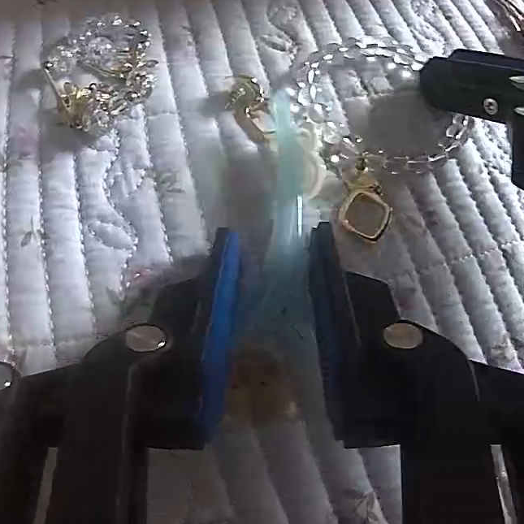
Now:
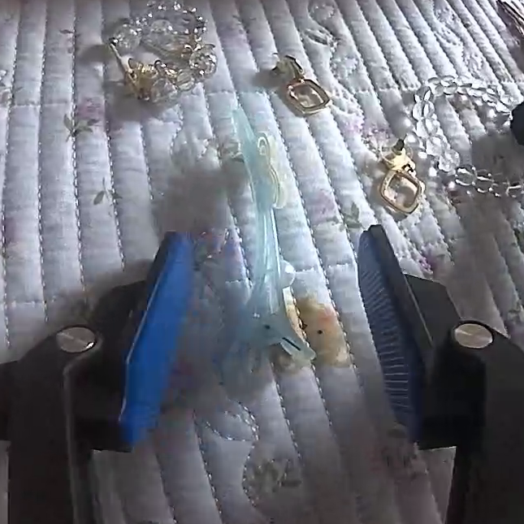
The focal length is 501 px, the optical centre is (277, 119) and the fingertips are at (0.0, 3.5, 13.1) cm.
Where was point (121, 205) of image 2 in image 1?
[49, 246]
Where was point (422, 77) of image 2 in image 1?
[394, 81]
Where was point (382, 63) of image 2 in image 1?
[348, 68]
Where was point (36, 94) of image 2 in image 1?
out of view
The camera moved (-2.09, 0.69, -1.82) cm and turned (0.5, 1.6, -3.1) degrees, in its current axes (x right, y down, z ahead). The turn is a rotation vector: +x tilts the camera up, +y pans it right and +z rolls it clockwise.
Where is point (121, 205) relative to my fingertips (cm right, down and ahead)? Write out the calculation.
In image 1: (49, 246)
Lens distortion: too large to triangulate
Estimated depth ~ 13.6 cm
Right of the camera ~ -4.4 cm
Down from the camera ~ 2.5 cm
Offset = (right, down, depth) - fingertips = (-4.4, 2.5, 13.6) - (0.0, 3.5, 13.1) = (-4.4, -1.0, 0.5) cm
Between the fingers? maybe
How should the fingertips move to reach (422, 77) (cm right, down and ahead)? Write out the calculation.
In image 1: (394, 81)
Lens distortion: small
Corrected for the turn = (394, 81) rotated by (-0.5, -1.6, 3.1) degrees = (381, 92)
Parallax in x = 381 - 422 = -41 px
Pixels from centre = 381 - 277 = 104 px
Depth = (focal length * move right - pixels from centre * move ahead) / parallax = (501 * (-2.09) - 104 * (-1.82)) / (-41) = (-1047.09 - (-189.28)) / (-41) = -857.81 / (-41) = 20.9 cm
Right of the camera ~ 6.3 cm
Down from the camera ~ -1.8 cm
Offset = (right, down, depth) - fingertips = (6.3, -1.8, 20.9) - (0.0, 3.5, 13.1) = (6.3, -5.3, 7.8) cm
Between the fingers? no
